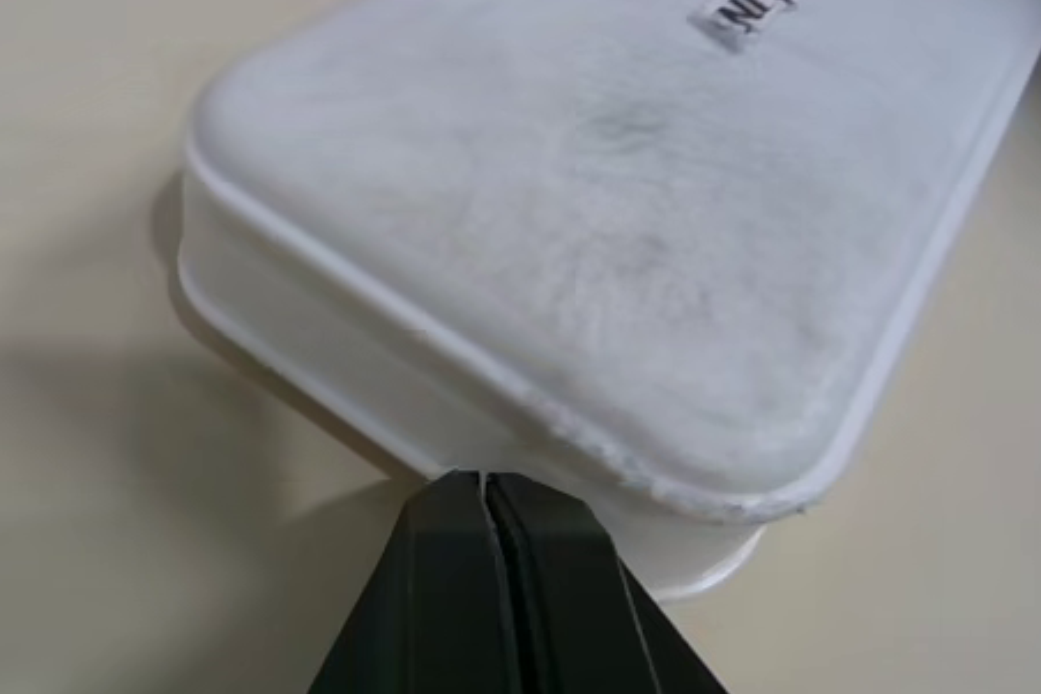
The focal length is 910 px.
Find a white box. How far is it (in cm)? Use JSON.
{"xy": [593, 208], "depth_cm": 10.4}
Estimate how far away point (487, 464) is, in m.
0.103
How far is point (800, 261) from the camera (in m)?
0.106
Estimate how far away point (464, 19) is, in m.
0.120
